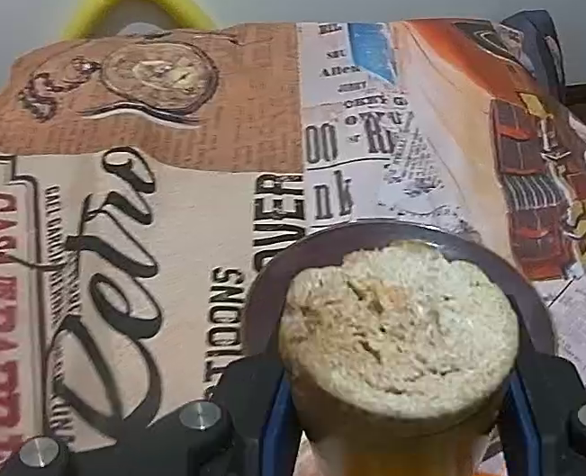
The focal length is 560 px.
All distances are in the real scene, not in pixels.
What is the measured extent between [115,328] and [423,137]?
0.326 meters

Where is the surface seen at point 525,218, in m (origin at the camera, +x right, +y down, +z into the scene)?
(0.187, -0.014, 0.421)

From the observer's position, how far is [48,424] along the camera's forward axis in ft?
0.947

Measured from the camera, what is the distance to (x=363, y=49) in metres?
0.614

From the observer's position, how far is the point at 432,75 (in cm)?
57.1

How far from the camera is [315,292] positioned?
0.092 m

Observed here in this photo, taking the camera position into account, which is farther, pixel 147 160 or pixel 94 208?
pixel 147 160

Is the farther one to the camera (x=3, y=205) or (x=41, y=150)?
(x=41, y=150)

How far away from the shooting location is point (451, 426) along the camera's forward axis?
0.270ft

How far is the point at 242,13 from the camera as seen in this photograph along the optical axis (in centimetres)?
131.3

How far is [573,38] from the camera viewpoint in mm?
1609

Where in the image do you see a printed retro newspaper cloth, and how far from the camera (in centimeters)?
[86,273], 36.7 centimeters

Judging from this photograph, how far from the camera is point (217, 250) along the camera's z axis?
41.2 cm

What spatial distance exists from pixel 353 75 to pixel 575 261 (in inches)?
12.56

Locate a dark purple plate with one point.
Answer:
(518,300)

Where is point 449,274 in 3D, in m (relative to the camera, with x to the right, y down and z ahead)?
(0.026, 0.006, 0.089)

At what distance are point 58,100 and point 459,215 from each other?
0.397 m

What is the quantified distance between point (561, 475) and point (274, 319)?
0.277 m
